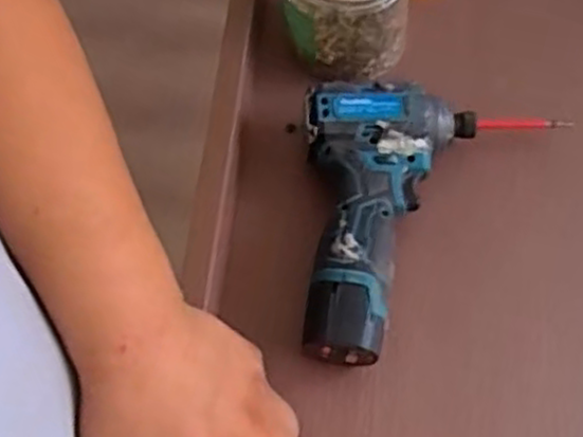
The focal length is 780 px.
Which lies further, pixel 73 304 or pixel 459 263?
pixel 459 263

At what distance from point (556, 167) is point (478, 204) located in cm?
6.9

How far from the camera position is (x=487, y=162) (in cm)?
62.8

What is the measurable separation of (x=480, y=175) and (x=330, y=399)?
0.737ft

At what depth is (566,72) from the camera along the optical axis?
87.1cm

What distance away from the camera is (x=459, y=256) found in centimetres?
62.1

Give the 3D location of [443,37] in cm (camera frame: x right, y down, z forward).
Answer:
(17.7, -21.0, 88.7)

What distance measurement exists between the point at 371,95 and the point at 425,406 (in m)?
0.23

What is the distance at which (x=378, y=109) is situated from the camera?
1.823 ft

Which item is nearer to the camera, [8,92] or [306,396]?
[8,92]

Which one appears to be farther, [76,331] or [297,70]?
[297,70]

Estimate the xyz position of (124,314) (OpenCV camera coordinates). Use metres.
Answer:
(-0.083, 0.048, 0.414)

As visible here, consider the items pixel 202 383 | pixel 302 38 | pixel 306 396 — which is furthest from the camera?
pixel 302 38

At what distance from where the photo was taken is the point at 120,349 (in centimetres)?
41.7

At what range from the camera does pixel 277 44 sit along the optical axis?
67.0 centimetres

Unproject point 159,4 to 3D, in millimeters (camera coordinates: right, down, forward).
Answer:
(-328, -544, 2032)

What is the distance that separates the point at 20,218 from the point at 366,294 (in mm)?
211

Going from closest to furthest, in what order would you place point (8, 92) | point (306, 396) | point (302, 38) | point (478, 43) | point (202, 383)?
point (8, 92) < point (202, 383) < point (306, 396) < point (302, 38) < point (478, 43)

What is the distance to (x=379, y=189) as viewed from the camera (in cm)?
54.3

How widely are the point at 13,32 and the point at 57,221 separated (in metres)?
0.09

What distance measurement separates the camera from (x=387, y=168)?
55.9cm

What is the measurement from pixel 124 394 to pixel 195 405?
0.119 ft

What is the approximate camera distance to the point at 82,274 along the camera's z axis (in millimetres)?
408
